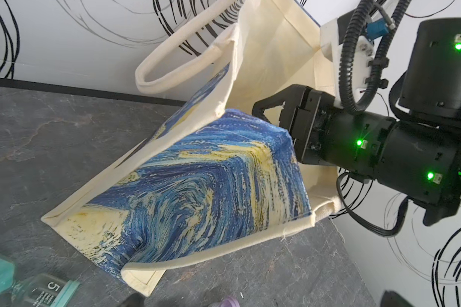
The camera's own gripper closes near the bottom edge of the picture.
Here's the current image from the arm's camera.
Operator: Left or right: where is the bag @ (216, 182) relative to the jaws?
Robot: left
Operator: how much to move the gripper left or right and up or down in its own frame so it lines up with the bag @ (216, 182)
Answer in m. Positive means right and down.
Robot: -0.044, 0.045
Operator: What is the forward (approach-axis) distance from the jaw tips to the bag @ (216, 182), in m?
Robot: 0.146
